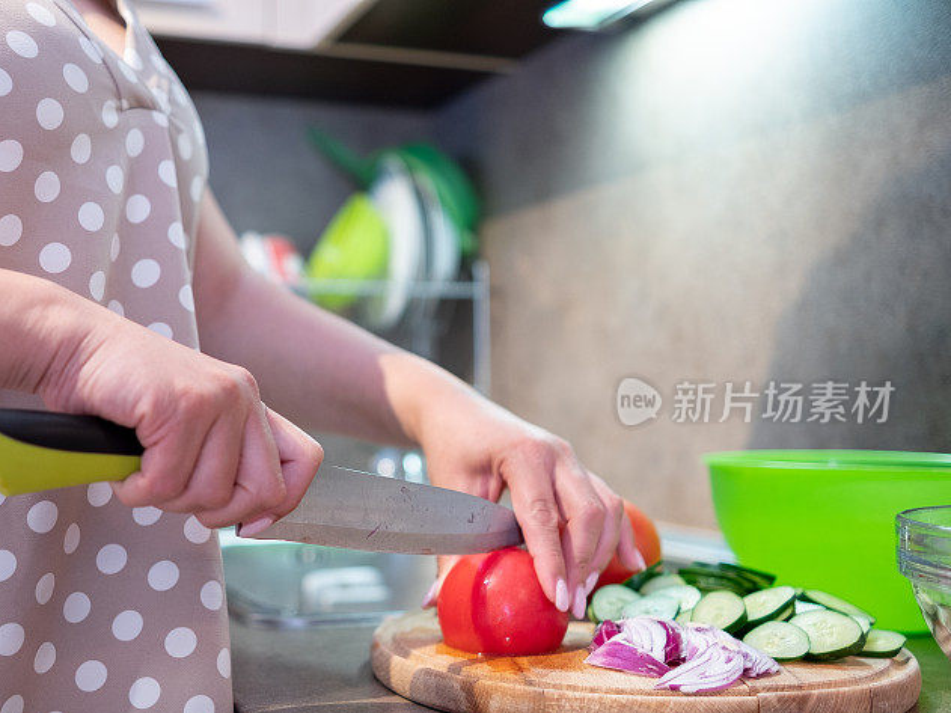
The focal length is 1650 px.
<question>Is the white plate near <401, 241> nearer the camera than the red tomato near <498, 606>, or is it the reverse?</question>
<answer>red tomato</answer>
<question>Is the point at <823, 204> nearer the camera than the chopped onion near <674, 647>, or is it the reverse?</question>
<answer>chopped onion near <674, 647></answer>
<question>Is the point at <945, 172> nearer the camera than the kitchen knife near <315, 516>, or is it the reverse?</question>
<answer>kitchen knife near <315, 516></answer>
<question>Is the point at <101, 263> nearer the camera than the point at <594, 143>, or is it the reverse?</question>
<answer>point at <101, 263></answer>
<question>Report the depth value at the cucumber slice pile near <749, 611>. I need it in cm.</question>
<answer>89.2</answer>
